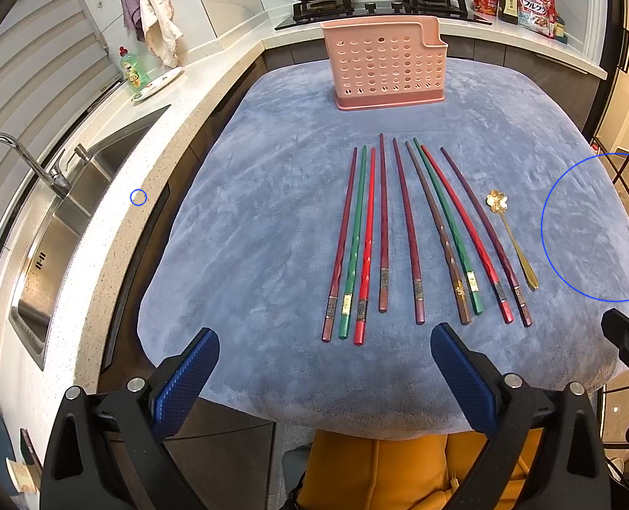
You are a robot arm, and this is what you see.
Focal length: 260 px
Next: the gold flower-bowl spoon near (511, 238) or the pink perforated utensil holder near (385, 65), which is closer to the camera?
the gold flower-bowl spoon
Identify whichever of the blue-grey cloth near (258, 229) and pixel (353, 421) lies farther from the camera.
the blue-grey cloth near (258, 229)
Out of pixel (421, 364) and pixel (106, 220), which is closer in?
pixel (421, 364)
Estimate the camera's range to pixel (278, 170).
33.3 cm
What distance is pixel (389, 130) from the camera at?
33.3 cm
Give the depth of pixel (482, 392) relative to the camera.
6.1 cm
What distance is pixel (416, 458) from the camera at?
20.7 cm
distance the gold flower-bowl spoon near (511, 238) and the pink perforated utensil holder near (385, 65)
29.3 cm
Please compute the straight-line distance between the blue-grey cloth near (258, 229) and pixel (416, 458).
31.5 cm
